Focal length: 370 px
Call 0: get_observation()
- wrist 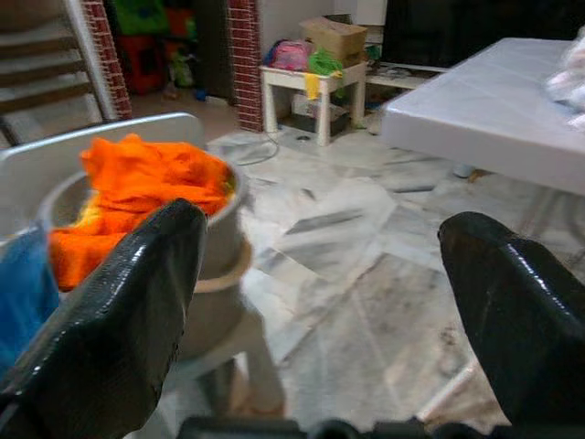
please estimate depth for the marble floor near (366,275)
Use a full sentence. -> The camera sees the marble floor near (366,275) at a depth of 48.0 inches.
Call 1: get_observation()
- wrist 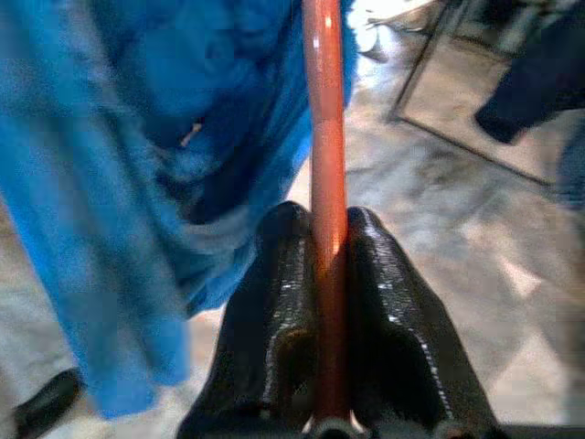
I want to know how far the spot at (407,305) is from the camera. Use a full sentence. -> The range from the camera to the spot at (407,305) is 2.4 inches.
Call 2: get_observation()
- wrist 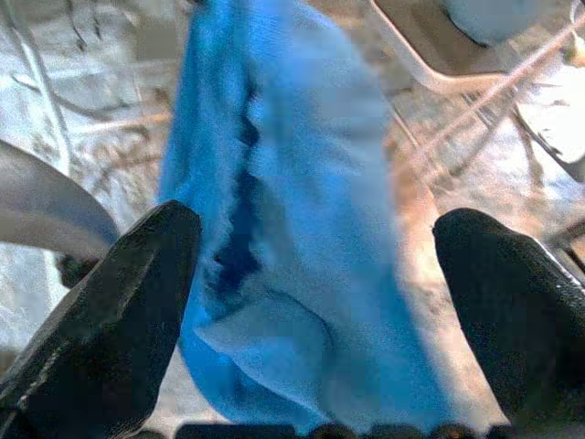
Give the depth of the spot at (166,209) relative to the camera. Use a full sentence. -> Relative to the camera, the spot at (166,209) sits at a depth of 3.5 inches.
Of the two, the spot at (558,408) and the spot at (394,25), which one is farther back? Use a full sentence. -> Of the spot at (558,408) and the spot at (394,25), the one with the larger depth is the spot at (394,25).
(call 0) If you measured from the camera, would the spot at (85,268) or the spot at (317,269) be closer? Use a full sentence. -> Measured from the camera, the closer of the spot at (85,268) and the spot at (317,269) is the spot at (85,268).
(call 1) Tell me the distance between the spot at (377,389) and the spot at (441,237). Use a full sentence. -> The 3D distance between the spot at (377,389) and the spot at (441,237) comes to 41.2 inches.
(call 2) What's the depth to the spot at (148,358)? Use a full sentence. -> The estimated depth of the spot at (148,358) from the camera is 2.7 inches.
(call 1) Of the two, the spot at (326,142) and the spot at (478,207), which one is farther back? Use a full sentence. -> In terms of distance to the camera, between the spot at (326,142) and the spot at (478,207) the larger belongs to the spot at (478,207).
